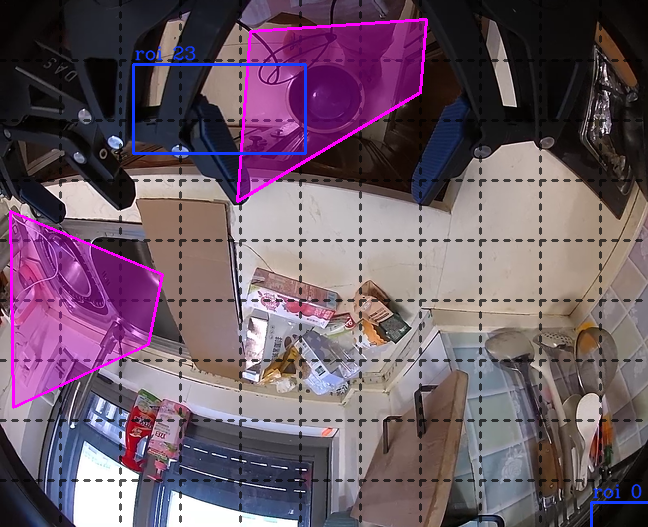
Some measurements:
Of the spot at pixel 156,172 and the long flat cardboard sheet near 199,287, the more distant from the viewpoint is the long flat cardboard sheet near 199,287.
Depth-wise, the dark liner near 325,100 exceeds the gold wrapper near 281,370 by 356 mm.
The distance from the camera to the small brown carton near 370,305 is 365 mm.
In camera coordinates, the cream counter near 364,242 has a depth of 350 mm.
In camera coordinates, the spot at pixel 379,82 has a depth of 796 mm.
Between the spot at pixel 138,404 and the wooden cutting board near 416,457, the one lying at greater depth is the spot at pixel 138,404.
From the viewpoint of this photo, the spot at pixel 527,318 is 437 mm away.
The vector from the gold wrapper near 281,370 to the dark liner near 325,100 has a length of 896 mm.
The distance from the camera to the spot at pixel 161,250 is 359 mm.
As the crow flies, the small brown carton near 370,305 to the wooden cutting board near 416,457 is 237 mm.
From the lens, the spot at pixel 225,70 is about 743 mm away.
